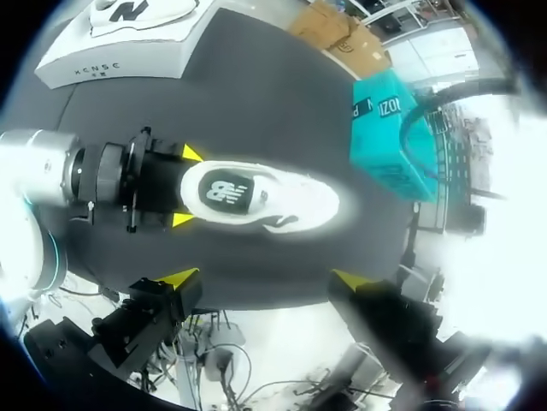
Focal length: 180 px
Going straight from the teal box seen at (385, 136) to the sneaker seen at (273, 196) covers 12.0 inches.
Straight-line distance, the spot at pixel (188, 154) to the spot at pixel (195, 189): 3.2 inches.
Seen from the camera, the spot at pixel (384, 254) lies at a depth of 21.9 inches.
